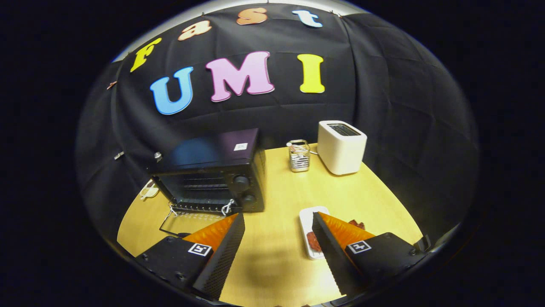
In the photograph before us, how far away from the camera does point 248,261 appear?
0.726 ft

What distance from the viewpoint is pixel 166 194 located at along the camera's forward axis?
33.1 cm

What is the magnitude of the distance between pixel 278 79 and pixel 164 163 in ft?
2.330

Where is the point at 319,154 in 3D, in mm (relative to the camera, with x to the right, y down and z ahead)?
(182, -20, 574)

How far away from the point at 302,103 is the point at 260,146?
0.492 meters

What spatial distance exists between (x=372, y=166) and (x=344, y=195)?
0.736 metres

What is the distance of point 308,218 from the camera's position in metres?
0.279

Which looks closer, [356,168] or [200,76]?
[356,168]

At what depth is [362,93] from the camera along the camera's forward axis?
2.396 ft

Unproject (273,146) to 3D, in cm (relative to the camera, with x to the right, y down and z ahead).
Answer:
(-1.8, -9.2, 85.1)

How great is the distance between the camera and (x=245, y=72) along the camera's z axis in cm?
60.4

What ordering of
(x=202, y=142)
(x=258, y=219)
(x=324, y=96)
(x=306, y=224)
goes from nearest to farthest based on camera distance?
(x=306, y=224), (x=258, y=219), (x=202, y=142), (x=324, y=96)

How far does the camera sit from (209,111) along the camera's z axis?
2.215 feet

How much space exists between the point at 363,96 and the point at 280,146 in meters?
0.723

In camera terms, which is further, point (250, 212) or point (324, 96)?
point (324, 96)

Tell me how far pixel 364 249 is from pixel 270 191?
391 mm

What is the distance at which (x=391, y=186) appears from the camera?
689 millimetres

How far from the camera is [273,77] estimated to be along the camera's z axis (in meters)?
0.647

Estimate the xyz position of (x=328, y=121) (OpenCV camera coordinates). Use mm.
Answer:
(221, -184, 545)

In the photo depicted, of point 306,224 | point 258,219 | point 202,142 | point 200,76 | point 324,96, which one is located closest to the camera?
point 306,224

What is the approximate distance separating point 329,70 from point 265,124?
0.585m

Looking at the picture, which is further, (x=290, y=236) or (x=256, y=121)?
(x=256, y=121)

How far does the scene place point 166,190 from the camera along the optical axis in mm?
329
